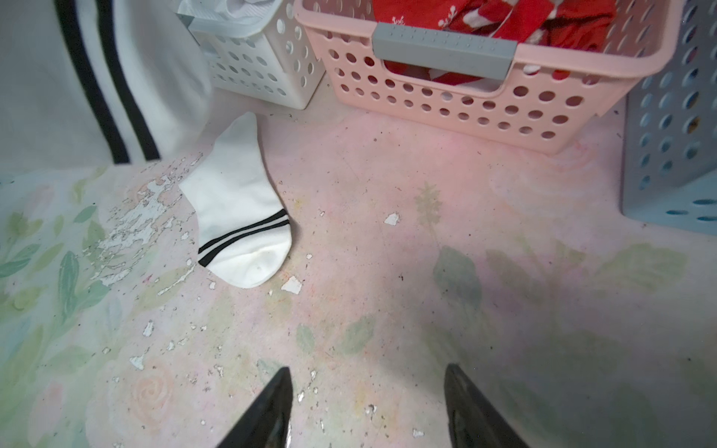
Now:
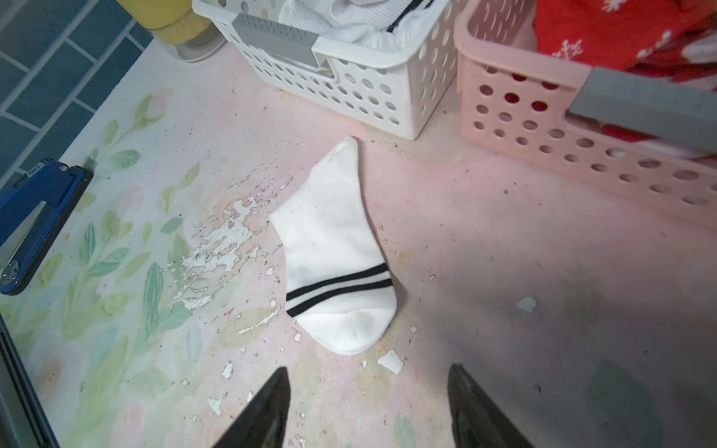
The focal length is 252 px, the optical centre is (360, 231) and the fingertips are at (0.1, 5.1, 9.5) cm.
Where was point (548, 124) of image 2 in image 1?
[381, 76]
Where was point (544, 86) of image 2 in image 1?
[362, 42]
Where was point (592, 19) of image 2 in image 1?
[408, 1]
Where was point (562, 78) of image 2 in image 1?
[363, 32]
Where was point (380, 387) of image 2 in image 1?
[284, 307]
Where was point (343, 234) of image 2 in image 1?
[247, 192]
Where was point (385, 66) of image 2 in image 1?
[247, 36]
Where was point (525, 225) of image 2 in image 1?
[389, 162]
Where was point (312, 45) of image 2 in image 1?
[189, 25]
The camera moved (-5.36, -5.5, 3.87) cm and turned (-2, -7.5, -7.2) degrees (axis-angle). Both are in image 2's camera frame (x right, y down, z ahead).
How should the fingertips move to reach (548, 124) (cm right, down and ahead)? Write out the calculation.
Same point in image 1: (381, 76)
Lens distortion: small
Without the rotation = (381, 76) rotated by (2, 7.5, 7.2) degrees = (437, 66)
Parallax in x = 437 − 548 = -111 px
Pixels from centre = 437 − 360 = 77 px
Depth = (focal length × move right − pixels from centre × move ahead) / parallax = (252 × (-5.36) − 77 × 3.87) / (-111) = (-1350.72 − 297.99) / (-111) = -1648.71 / (-111) = 14.9 cm
Right of the camera ≈ 11.1 cm
Down from the camera ≈ -5.9 cm
From the fingertips = (right, down, depth) − fingertips = (11.1, -5.9, 14.9) − (0.1, 5.1, 9.5) = (11.0, -11.0, 5.4) cm
Between the fingers? no
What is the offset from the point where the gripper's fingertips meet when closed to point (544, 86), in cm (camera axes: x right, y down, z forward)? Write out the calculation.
Same point in image 1: (362, 42)
Lens distortion: small
Without the rotation = (362, 42) rotated by (2, 7.5, 7.2) degrees = (421, 29)
Parallax in x = 421 − 544 = -123 px
Pixels from centre = 421 − 360 = 61 px
Depth = (focal length × move right − pixels from centre × move ahead) / parallax = (252 × (-5.36) − 61 × 3.87) / (-123) = (-1350.72 − 236.07) / (-123) = -1586.79 / (-123) = 12.9 cm
Right of the camera ≈ 9.4 cm
Down from the camera ≈ -7.0 cm
From the fingertips = (right, down, depth) − fingertips = (9.4, -7.0, 12.9) − (0.1, 5.1, 9.5) = (9.3, -12.1, 3.4) cm
Between the fingers? no
